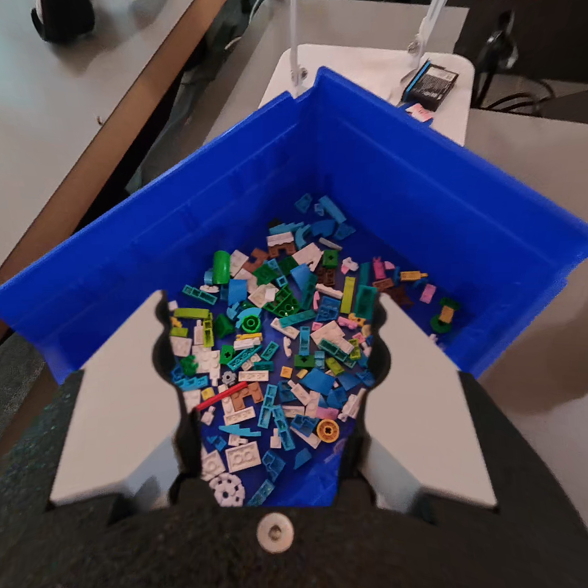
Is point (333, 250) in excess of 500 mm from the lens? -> no
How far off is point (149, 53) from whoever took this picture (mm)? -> The depth of point (149, 53) is 310 mm.
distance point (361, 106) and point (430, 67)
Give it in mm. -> As the crow flies, point (361, 106) to point (430, 67) is 207 mm.
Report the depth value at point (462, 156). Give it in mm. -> The camera's distance to point (462, 156) comes out to 203 mm.
